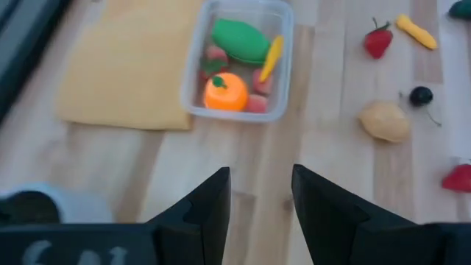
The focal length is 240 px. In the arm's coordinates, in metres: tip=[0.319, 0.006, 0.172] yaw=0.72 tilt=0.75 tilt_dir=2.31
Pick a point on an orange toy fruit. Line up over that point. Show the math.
Orange toy fruit: at (226, 92)
Spot straight below the gripper: (250, 213)
Error right in the picture ≈ -0.026 m
Error up in the picture ≈ 0.127 m
Picture right, in the arm's axes = (cos(yaw), sin(yaw)) = (cos(0.72), sin(0.72)) = (0.752, 0.659)
Picture up, in the arm's axes = (-sin(yaw), cos(yaw)) = (-0.659, 0.752)
Move = error right × picture right + error up × picture up = -0.026 × (0.752, 0.659) + 0.127 × (-0.659, 0.752) = (-0.103, 0.078) m
Target = tip + move = (0.319, 0.006) + (-0.103, 0.078) = (0.216, 0.084) m
Length of the move = √((-0.103)² + 0.078²) = 0.129 m
Lined up before moving (within 0.02 m)? 0.129 ≥ 0.02, so no
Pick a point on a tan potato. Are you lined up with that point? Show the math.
Tan potato: at (385, 121)
Spot straight below the gripper: (250, 213)
Error right in the picture ≈ 0.155 m
Error up in the picture ≈ 0.094 m
Picture right, in the arm's axes = (cos(yaw), sin(yaw)) = (cos(0.72), sin(0.72)) = (0.752, 0.659)
Picture up, in the arm's axes = (-sin(yaw), cos(yaw)) = (-0.659, 0.752)
Move = error right × picture right + error up × picture up = 0.155 × (0.752, 0.659) + 0.094 × (-0.659, 0.752) = (0.055, 0.173) m
Target = tip + move = (0.319, 0.006) + (0.055, 0.173) = (0.374, 0.179) m
Length of the move = √(0.055² + 0.173²) = 0.182 m
Lined up (within 0.02 m)? 0.182 ≥ 0.02, so no
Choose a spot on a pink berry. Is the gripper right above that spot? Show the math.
Pink berry: at (262, 87)
Spot straight below the gripper: (250, 213)
Error right in the picture ≈ 0.019 m
Error up in the picture ≈ 0.150 m
Picture right, in the arm's axes = (cos(yaw), sin(yaw)) = (cos(0.72), sin(0.72)) = (0.752, 0.659)
Picture up, in the arm's axes = (-sin(yaw), cos(yaw)) = (-0.659, 0.752)
Move = error right × picture right + error up × picture up = 0.019 × (0.752, 0.659) + 0.150 × (-0.659, 0.752) = (-0.085, 0.125) m
Target = tip + move = (0.319, 0.006) + (-0.085, 0.125) = (0.234, 0.131) m
Length of the move = √((-0.085)² + 0.125²) = 0.151 m
Lined up (within 0.02 m)? 0.151 ≥ 0.02, so no
